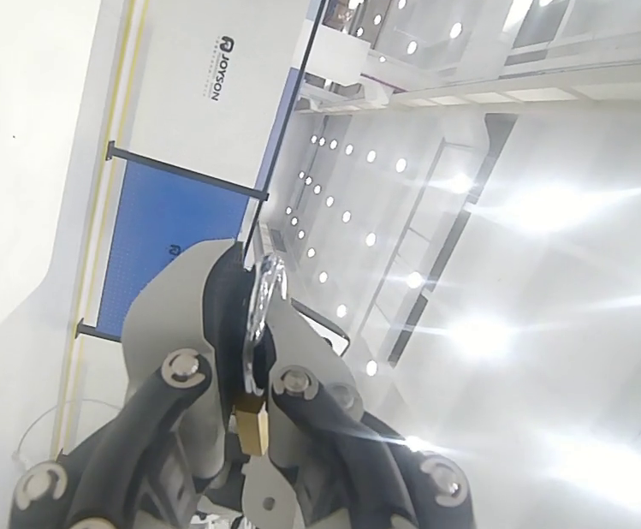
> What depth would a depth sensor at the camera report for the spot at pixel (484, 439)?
4.89 m
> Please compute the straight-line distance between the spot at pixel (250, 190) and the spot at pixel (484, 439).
3.98 m
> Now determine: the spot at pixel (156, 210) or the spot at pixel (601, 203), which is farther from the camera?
the spot at pixel (601, 203)
